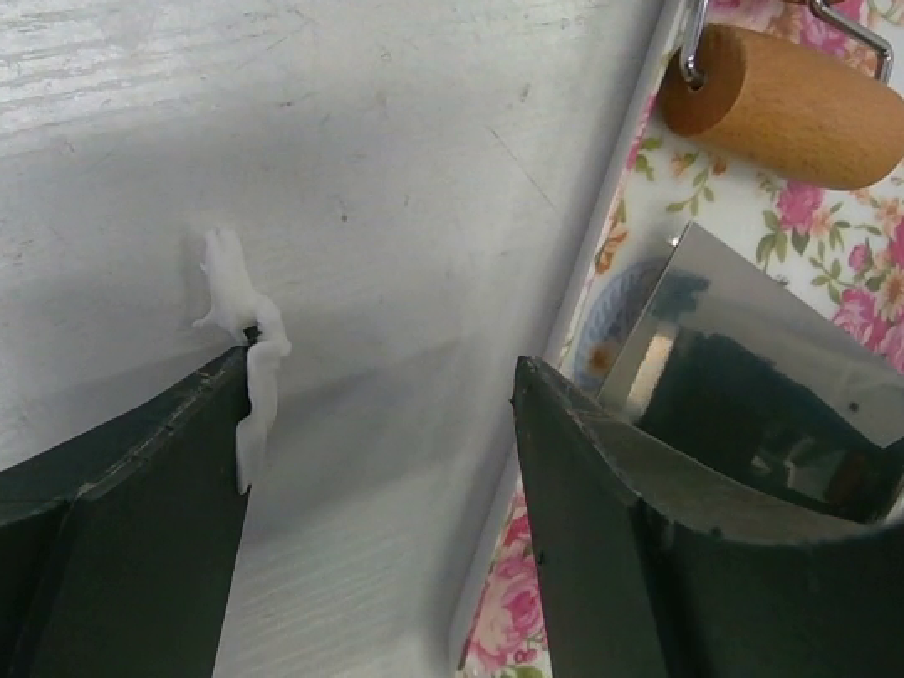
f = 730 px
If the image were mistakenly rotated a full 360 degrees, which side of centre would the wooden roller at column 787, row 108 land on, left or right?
Right
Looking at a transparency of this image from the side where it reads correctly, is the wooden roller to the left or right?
Right
